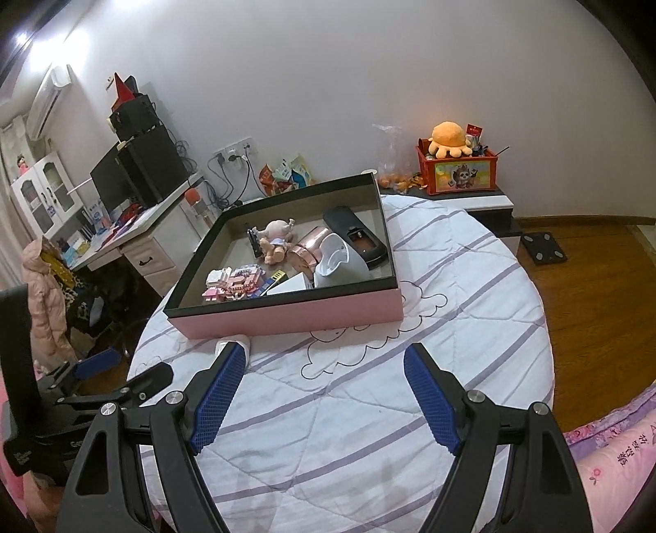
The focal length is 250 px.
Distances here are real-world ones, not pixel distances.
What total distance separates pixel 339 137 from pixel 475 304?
1.068 meters

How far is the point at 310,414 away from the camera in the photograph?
197 mm

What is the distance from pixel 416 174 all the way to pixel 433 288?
1.026m

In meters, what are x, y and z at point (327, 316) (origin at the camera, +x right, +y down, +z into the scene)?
(0.004, 0.034, 0.243)

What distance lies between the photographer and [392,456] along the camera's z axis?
15.1 cm

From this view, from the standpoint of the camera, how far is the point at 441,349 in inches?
7.90

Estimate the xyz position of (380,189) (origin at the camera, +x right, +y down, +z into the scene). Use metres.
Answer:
(0.259, -0.413, 1.070)

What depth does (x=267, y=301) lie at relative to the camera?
237 millimetres

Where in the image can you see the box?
(287, 316)

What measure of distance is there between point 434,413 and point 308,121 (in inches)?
47.60

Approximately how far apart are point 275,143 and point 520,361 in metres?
1.258

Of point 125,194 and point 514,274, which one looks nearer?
point 514,274

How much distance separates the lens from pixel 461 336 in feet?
0.663

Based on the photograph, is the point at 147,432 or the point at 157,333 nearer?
the point at 147,432

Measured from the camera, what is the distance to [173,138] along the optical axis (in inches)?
42.56

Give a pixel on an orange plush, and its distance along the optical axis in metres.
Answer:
(449, 139), 0.793 metres

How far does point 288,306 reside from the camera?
0.239 metres

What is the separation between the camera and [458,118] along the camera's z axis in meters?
0.847

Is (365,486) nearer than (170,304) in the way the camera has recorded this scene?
Yes

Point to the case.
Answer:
[244,346]
